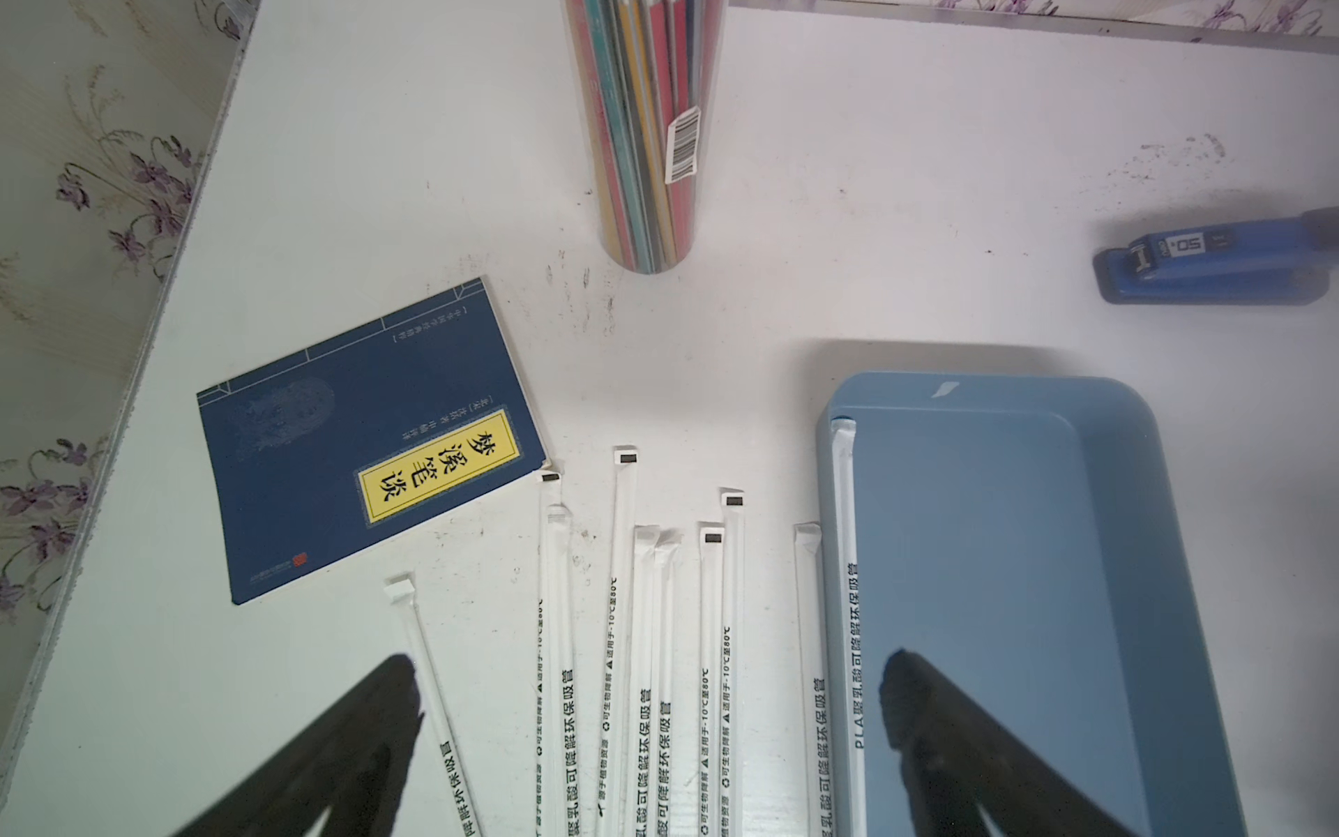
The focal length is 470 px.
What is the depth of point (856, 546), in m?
0.278
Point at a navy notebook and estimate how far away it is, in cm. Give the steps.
Location: (365, 434)
Opposite edges: (219, 498), (516, 375)
Size in pixels = √((516 − 219)² + (498 − 375)²) = 321 px
Actual size ≈ 18.3 cm
Depth = focal length × actual size / size in pixels = 470 × 18.3 / 321 = 26.8 cm
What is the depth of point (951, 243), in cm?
33.2
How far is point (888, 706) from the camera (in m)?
0.097
